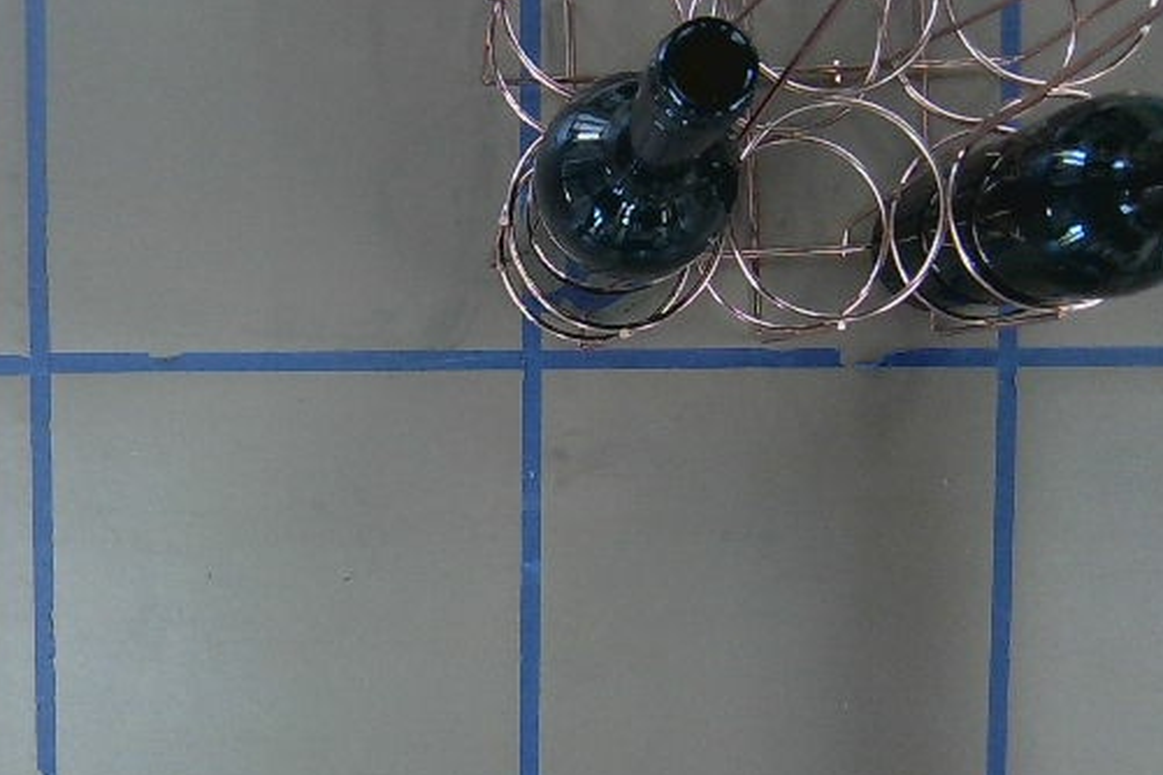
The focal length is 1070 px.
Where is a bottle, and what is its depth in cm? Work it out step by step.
Position in the image: (639, 161)
Endpoints: (609, 78), (714, 237)
Size in the image = sqrt((714 - 609)**2 + (237 - 78)**2) = 191 px
True size ~ 6.4 cm
Depth = focal length * true size / size in the image = 1070 * 6.4 / 191 = 35.9 cm
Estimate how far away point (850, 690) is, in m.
0.545
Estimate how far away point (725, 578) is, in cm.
54.1
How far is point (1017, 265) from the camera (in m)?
0.399
